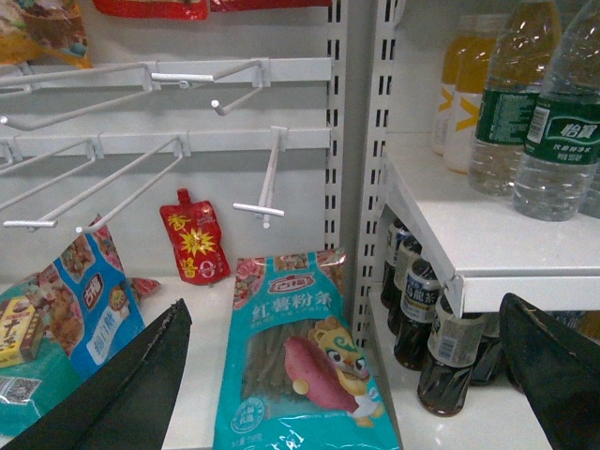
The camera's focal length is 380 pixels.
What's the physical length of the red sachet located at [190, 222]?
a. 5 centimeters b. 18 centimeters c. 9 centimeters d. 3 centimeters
b
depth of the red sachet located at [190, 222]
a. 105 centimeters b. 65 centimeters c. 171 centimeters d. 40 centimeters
b
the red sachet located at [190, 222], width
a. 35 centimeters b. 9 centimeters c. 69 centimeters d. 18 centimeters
b
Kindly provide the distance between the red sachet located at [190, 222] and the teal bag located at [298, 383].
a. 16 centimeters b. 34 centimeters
b
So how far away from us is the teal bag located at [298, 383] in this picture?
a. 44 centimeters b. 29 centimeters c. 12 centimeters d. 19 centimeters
a
